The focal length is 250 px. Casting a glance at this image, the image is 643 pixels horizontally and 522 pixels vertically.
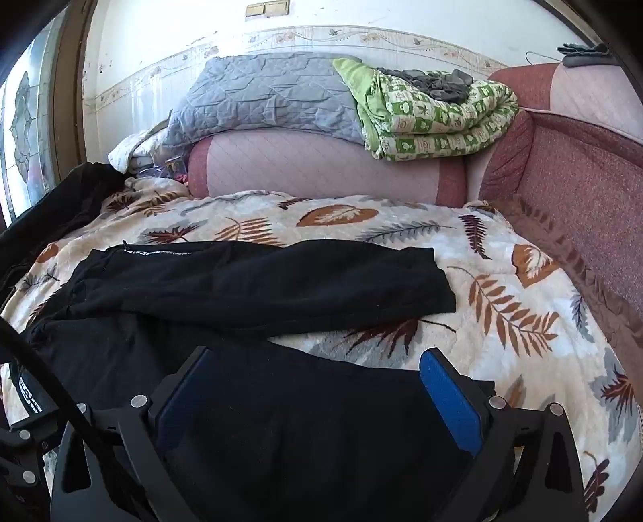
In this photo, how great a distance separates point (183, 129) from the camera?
54.1 cm

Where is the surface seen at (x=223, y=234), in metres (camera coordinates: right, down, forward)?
(-0.155, -0.070, 0.384)

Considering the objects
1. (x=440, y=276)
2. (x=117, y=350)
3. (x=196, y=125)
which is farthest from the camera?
(x=196, y=125)

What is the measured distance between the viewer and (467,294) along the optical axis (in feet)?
0.830

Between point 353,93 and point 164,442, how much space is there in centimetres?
64.7

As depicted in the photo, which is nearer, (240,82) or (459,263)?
(459,263)

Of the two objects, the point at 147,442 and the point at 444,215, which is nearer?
the point at 147,442

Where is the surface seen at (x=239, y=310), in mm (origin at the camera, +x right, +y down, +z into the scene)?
(-67, 30, 204)

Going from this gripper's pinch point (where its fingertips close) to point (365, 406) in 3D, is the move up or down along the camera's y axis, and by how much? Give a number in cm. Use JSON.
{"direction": "down", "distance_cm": 5.4}

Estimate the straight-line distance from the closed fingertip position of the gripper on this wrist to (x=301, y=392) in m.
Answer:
0.061

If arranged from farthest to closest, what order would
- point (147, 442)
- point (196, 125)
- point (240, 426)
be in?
point (196, 125) → point (240, 426) → point (147, 442)

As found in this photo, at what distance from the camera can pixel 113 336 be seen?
0.576 feet

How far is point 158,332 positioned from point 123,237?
12.94 inches

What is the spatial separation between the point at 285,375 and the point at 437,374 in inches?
4.71

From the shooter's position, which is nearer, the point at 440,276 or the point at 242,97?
the point at 440,276

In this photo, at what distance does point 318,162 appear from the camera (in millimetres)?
557

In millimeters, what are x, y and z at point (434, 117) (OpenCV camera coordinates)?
(244, -334, 394)

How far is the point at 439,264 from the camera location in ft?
0.982

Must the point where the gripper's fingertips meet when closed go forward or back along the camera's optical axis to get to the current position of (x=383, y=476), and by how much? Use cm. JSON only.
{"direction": "back", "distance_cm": 2.1}

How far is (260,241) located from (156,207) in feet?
1.250

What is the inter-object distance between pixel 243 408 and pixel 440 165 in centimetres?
64.3

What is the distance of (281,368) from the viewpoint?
18.3 centimetres

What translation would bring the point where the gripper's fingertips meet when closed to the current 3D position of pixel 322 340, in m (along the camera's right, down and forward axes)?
(0.003, 0.020, 0.086)

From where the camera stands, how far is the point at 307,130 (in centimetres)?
54.5

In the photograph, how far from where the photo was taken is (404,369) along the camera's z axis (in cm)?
18.5

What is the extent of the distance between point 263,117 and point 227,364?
1.928 feet

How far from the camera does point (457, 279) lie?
272 millimetres
